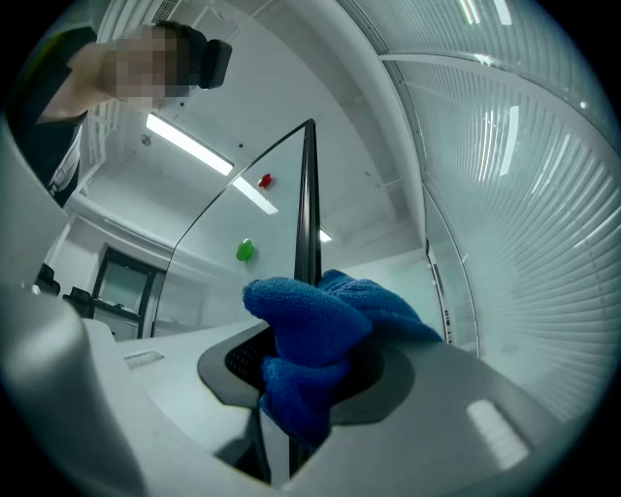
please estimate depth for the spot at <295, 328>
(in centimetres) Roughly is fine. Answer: 6 cm
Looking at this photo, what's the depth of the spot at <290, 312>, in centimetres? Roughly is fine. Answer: 6 cm
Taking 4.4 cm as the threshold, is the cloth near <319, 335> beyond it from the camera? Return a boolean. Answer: true
